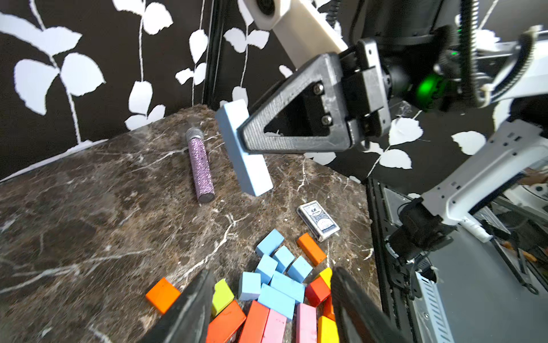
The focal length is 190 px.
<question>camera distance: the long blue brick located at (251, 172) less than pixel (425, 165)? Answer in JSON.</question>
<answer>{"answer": true}</answer>
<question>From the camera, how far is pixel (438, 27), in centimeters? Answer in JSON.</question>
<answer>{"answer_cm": 16.2}</answer>
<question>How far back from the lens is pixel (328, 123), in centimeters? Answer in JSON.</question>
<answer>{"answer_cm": 13.6}</answer>
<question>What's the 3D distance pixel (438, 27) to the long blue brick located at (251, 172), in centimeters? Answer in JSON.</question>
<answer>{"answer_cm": 19.5}</answer>
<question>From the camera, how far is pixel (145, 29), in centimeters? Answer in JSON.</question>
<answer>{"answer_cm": 47.7}</answer>
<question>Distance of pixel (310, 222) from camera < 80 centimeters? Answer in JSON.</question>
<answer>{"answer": true}</answer>
